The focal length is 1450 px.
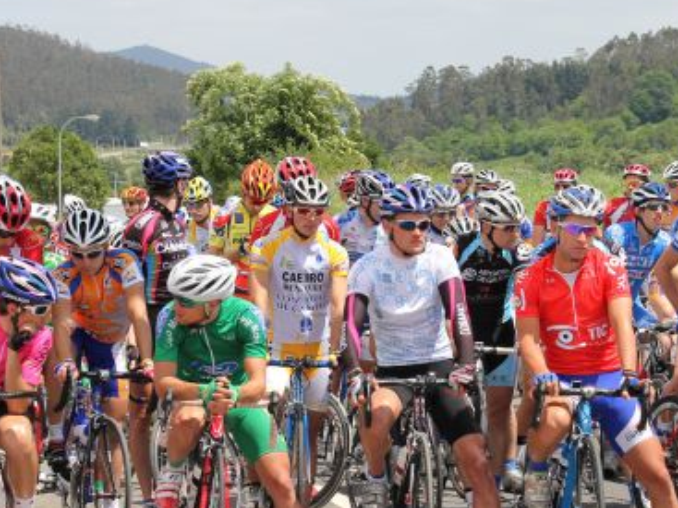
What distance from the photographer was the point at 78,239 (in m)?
9.70

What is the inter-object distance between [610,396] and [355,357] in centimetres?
153

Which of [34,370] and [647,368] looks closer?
[34,370]

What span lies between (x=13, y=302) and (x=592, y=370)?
3336 millimetres

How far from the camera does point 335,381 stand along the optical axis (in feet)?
38.1

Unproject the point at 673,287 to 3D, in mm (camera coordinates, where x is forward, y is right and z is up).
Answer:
(11452, 2656, -263)

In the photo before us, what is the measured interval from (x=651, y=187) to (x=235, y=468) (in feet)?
18.7

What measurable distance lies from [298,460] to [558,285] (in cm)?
220

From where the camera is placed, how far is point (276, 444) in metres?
8.08

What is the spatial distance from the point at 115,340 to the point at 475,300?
107 inches

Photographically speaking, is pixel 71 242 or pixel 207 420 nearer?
pixel 207 420

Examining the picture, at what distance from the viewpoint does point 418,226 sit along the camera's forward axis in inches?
349

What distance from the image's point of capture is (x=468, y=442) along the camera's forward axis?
8.40 meters

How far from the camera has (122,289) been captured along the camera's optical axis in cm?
1000

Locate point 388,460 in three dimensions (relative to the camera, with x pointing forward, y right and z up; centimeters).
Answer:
(883, 30, -126)

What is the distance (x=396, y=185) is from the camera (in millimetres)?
9395

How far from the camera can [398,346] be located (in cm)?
893

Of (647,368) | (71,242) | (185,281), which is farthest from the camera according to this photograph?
(647,368)

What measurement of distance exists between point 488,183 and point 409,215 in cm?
839

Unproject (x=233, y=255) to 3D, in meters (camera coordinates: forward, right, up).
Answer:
(12.59, -0.91, -0.02)

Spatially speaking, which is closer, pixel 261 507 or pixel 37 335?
pixel 37 335

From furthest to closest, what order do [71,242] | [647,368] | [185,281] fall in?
1. [647,368]
2. [71,242]
3. [185,281]

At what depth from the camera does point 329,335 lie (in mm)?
10147
